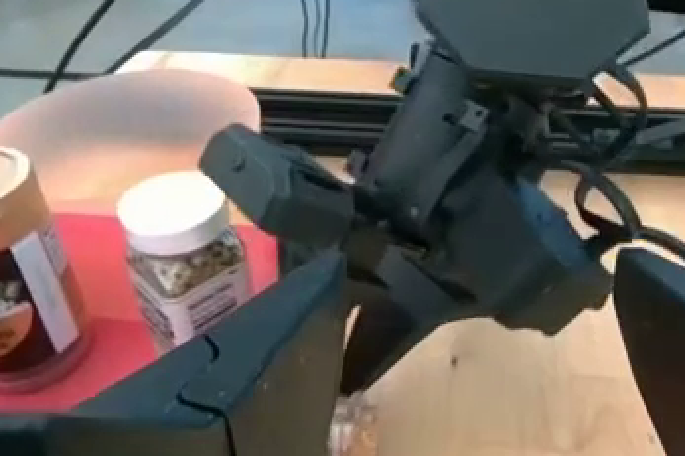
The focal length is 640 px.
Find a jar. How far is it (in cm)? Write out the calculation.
Position in the image: (184, 249)
Endpoints: (131, 273), (236, 237)
Span in the image = sqrt((236 - 131)^2 + (273 - 237)^2) = 111 px
True span: about 4.6 cm
Distance = focal length * true span / span in the image = 640 * 4.6 / 111 = 26.5 cm
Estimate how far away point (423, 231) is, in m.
0.247
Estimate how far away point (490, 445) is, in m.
0.295
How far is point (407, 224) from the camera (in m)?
0.249
